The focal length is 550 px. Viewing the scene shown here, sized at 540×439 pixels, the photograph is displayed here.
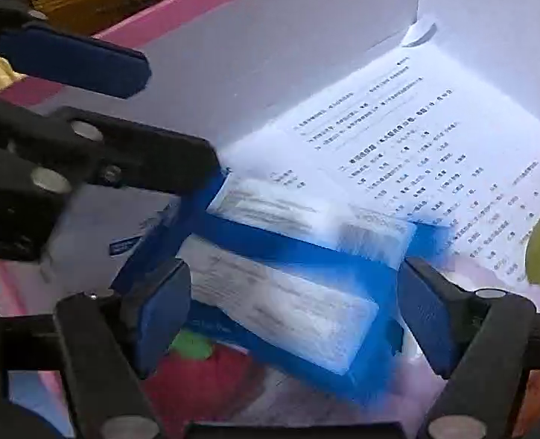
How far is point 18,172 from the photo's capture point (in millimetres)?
103

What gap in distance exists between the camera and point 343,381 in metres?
0.184

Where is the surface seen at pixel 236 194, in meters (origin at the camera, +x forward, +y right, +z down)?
(0.233, -0.014, -0.010)

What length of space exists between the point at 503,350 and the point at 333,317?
0.398ft

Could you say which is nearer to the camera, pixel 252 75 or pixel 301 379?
pixel 301 379

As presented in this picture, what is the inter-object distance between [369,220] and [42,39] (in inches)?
5.35

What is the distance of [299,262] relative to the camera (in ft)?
0.692

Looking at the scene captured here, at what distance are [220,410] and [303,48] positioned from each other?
19.8cm

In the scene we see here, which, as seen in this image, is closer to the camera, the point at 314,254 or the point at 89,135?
the point at 89,135

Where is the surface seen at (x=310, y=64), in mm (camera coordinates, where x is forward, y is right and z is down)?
(314, 23, -90)

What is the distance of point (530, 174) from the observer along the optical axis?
28.8cm

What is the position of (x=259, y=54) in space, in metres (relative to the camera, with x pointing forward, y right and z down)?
(0.283, -0.006, -0.086)

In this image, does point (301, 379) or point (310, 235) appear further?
point (310, 235)

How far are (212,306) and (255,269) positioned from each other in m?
0.022

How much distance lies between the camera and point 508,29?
0.288 metres

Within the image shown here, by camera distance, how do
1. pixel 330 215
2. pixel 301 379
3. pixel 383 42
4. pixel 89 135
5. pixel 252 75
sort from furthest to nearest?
1. pixel 383 42
2. pixel 252 75
3. pixel 330 215
4. pixel 301 379
5. pixel 89 135

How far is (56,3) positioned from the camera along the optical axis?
876mm

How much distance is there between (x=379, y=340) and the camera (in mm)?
187

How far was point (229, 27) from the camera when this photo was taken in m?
0.258

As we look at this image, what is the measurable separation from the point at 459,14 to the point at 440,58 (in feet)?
0.122

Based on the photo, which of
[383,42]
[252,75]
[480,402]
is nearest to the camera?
[480,402]

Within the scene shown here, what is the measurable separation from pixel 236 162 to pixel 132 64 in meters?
0.126

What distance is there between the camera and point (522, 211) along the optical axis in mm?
275
